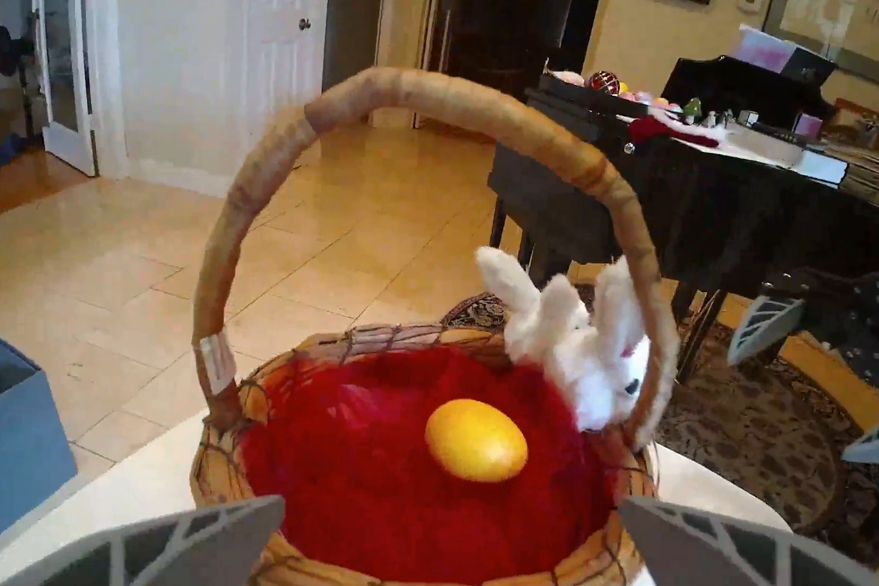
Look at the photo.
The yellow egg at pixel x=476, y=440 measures 54 millimetres across.
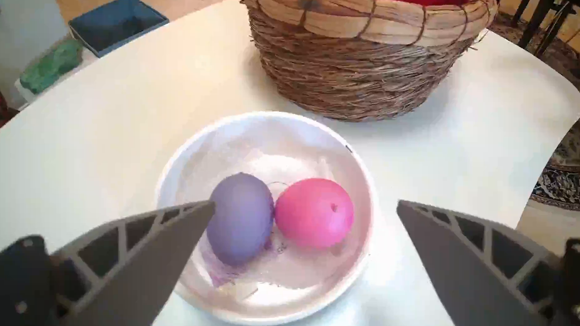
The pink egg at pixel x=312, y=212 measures 46 millimetres across.
